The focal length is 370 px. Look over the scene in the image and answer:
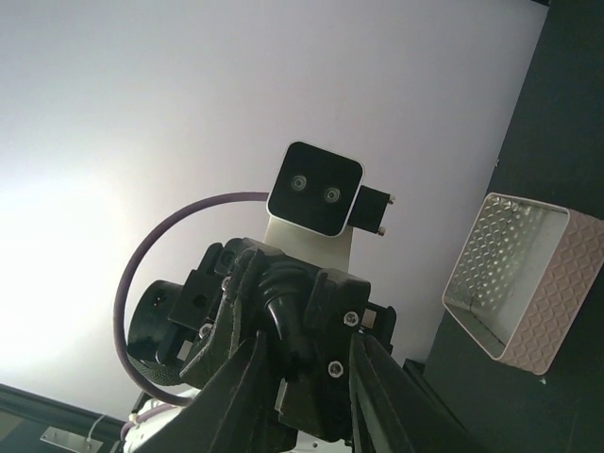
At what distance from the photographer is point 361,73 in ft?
2.236

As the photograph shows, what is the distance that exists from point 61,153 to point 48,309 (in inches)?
11.87

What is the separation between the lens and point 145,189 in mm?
694

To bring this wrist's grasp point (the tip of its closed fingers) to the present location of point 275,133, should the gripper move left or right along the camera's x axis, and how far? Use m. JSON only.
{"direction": "left", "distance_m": 0.046}

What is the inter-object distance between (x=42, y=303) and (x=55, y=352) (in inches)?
3.88

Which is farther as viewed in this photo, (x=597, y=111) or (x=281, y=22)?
(x=281, y=22)

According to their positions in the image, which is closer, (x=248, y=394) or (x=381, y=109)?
(x=248, y=394)

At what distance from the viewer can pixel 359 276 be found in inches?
27.36

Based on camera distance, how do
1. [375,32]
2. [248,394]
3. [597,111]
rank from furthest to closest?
[375,32], [597,111], [248,394]

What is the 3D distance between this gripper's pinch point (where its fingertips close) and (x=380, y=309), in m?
0.093

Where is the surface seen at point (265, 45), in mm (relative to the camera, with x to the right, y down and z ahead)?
(-60, -337, 681)

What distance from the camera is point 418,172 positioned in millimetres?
686

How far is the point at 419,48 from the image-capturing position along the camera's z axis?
67.9 cm

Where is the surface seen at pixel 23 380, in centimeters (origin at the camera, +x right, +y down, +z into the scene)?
(-53.8, 30.0, 71.5)

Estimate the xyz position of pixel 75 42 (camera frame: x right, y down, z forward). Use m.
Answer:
(-0.419, -0.348, 0.688)

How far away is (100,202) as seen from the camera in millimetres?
697

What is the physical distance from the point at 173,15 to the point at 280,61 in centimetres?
21.9

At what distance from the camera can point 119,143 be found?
2.270ft

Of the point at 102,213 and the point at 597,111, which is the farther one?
the point at 102,213

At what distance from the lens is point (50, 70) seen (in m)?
0.691

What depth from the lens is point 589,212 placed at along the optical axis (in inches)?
15.19

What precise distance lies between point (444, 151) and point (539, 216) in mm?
256

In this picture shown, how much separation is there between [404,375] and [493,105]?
0.747m

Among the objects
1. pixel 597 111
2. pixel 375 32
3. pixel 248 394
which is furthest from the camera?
pixel 375 32

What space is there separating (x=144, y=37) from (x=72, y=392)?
27.34 inches

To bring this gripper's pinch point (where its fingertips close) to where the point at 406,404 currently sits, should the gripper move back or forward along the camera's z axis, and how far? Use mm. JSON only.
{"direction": "back", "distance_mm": 37}

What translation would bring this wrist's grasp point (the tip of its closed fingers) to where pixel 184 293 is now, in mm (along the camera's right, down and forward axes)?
(-58, -1, 82)
